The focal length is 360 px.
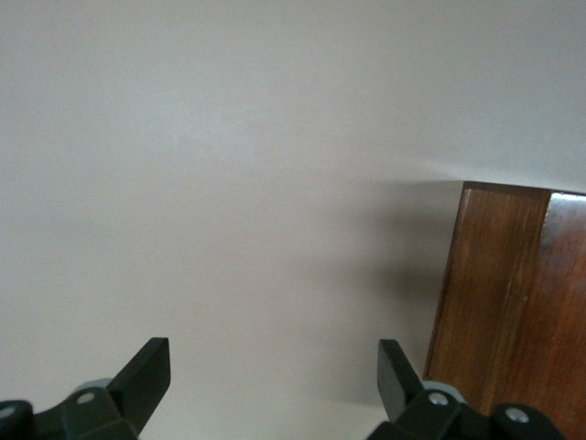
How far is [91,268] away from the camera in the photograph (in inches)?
24.17

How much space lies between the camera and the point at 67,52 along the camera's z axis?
56.2cm

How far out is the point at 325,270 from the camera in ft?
1.941

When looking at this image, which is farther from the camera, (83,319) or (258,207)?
(83,319)

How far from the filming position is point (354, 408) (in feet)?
2.058

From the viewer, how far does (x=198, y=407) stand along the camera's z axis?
64.4cm

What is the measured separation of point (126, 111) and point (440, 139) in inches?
19.75

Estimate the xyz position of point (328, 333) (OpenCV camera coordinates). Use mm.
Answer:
(56, 187, 608)

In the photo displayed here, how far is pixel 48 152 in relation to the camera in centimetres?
58.7

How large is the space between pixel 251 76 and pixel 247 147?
0.355 ft

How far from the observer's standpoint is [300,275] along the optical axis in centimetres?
59.5

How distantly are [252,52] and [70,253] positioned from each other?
0.458 metres

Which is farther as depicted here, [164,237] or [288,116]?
[164,237]

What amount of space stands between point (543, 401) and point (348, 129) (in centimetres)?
42.4

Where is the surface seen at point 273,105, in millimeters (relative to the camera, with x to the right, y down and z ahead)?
(-35, -185, 556)

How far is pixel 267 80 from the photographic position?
1.806ft

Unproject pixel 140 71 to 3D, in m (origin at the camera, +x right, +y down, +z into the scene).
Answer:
(-0.247, -0.241, 0.560)

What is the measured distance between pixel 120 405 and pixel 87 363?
25.57 inches

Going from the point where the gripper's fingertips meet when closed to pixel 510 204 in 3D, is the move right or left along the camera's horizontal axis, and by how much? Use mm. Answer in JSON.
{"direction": "right", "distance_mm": 266}

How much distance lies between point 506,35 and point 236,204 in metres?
0.483

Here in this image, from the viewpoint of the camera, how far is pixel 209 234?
1.947 feet

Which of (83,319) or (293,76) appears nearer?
(293,76)

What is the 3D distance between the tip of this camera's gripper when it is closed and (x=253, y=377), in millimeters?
514

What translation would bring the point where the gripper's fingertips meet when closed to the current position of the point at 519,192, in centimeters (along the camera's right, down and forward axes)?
(26.7, -9.8, 24.0)

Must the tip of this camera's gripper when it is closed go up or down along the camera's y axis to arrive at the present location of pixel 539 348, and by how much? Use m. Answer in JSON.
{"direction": "down", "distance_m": 0.070}
